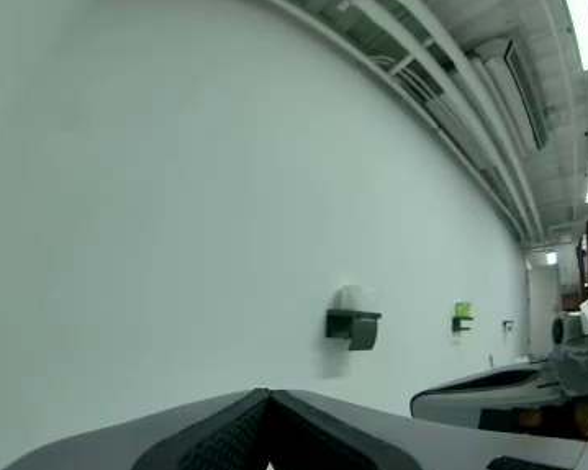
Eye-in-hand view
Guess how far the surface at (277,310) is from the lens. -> 712 mm.
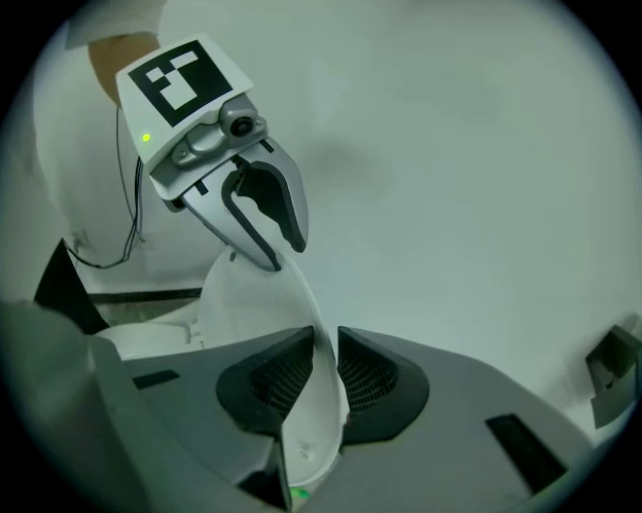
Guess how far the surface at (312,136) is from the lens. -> 511 mm.
